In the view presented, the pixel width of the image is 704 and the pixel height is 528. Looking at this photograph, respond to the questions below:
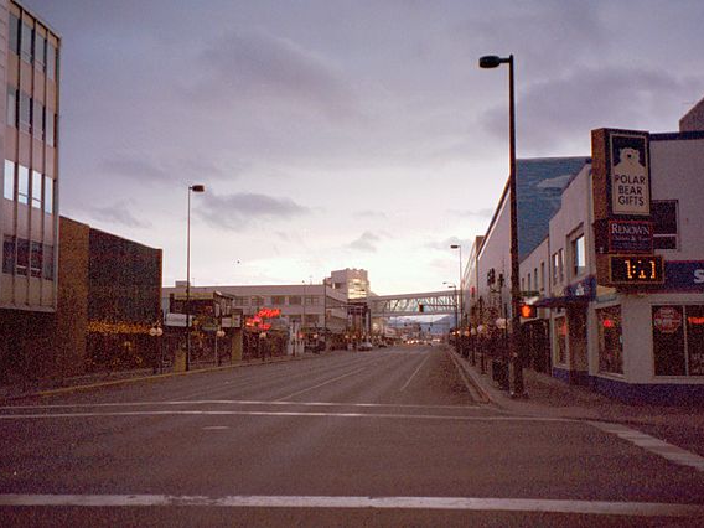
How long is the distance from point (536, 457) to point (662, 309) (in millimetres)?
11914

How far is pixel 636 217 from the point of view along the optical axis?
70.6 feet

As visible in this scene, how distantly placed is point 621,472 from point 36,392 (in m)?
23.4

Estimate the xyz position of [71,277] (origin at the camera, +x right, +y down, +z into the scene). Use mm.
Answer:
(-15771, 732, 38347)

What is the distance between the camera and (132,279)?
46.8 meters

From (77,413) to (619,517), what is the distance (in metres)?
16.0

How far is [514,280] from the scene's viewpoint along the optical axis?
75.7 ft

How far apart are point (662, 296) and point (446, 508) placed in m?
15.9

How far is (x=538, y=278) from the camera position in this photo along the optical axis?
1604 inches

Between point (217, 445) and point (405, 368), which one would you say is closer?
point (217, 445)

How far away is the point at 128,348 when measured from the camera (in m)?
45.8

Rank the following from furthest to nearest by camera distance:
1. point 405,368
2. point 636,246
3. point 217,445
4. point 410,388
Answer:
point 405,368, point 410,388, point 636,246, point 217,445

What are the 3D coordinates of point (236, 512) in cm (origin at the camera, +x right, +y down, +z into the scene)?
(-138, 296, 813)

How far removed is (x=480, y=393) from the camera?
87.5 feet

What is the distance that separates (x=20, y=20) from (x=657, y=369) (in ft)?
106

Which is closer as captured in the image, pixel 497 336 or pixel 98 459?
pixel 98 459

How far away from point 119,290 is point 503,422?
1322 inches

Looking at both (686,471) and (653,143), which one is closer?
(686,471)

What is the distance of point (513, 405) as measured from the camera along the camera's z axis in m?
20.8

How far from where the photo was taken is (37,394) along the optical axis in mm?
26431

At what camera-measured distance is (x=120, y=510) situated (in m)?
8.21

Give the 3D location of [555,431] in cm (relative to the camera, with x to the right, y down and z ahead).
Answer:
(459, 378, 1537)

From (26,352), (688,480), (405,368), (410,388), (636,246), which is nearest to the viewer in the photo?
(688,480)
